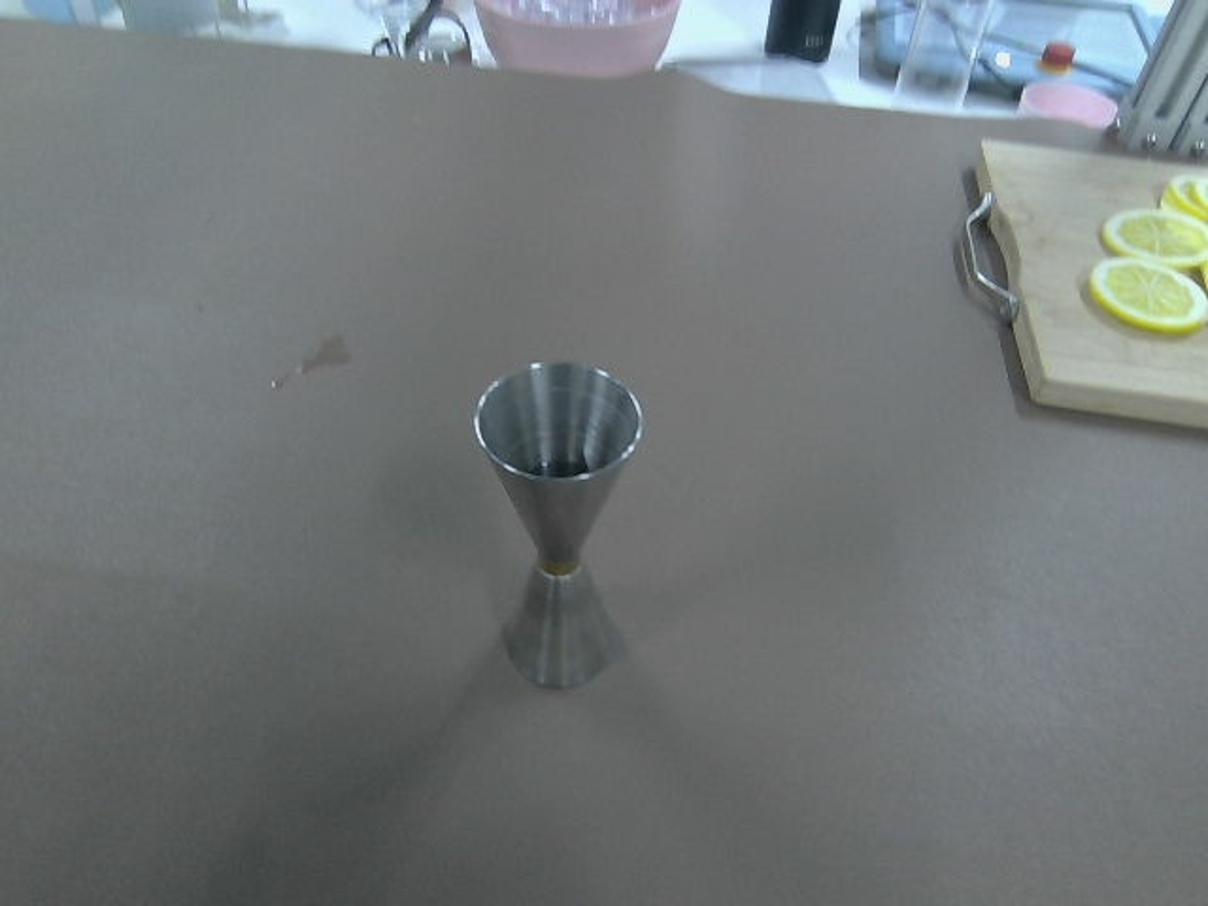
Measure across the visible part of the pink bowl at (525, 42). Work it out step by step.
True size: about 18.4 cm
Opposite edges: (486, 38), (667, 38)
Size in the image = 667 - 486 = 181 px
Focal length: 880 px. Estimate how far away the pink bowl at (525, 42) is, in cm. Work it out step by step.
Depth = focal length * true size / size in the image = 880 * 18.4 / 181 = 89.5 cm
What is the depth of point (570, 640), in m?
0.322
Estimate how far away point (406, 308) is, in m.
0.484
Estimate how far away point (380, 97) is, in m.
0.710
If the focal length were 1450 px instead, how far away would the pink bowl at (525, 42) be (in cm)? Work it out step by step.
Depth = focal length * true size / size in the image = 1450 * 18.4 / 181 = 147.4 cm
